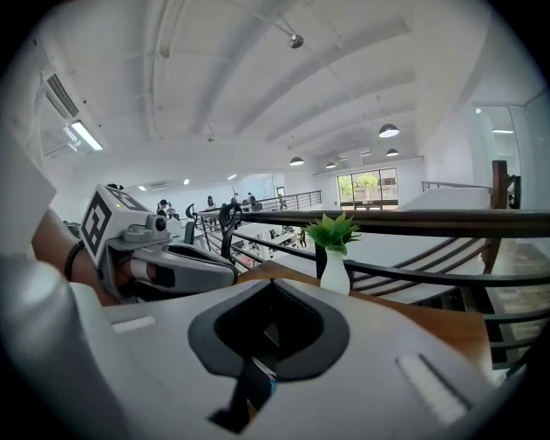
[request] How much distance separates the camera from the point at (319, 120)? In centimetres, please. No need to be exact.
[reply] It's about 379 centimetres away.
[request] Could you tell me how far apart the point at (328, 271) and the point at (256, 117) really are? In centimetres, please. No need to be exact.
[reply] Just about 475 centimetres.
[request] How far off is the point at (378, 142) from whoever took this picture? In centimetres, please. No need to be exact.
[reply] Depth: 447 centimetres.
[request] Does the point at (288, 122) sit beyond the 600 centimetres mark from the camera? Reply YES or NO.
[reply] NO
